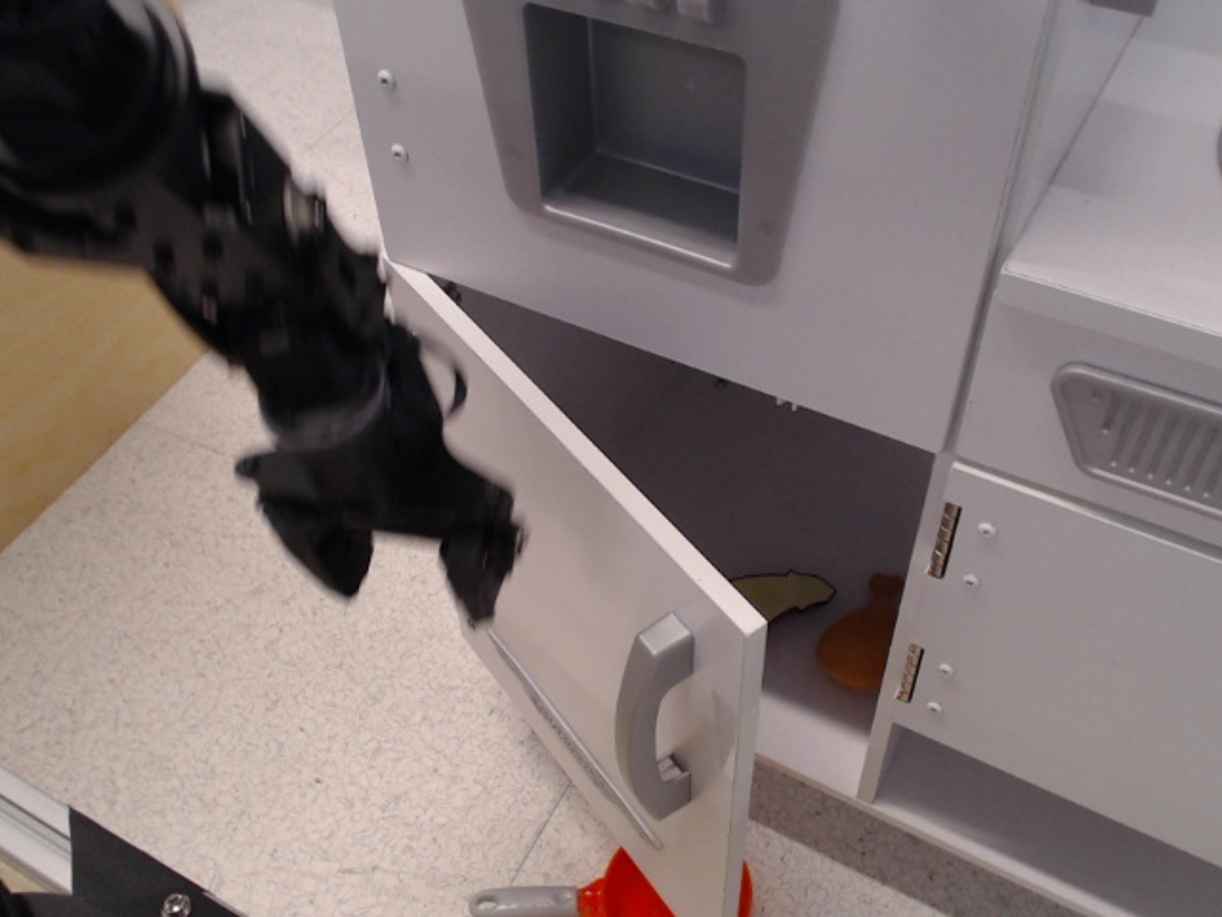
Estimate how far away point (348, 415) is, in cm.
35.1
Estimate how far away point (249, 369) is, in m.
0.335
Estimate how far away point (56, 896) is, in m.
0.252
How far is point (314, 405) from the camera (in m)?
0.348
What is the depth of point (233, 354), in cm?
34.3
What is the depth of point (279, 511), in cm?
41.1
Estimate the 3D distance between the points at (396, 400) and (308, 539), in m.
0.071
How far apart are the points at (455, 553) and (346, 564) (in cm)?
6.9
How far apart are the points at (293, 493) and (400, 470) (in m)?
0.051
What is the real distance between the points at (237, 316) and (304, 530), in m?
0.098
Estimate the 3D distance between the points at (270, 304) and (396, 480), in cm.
7.4
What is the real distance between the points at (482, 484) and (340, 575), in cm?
8.6
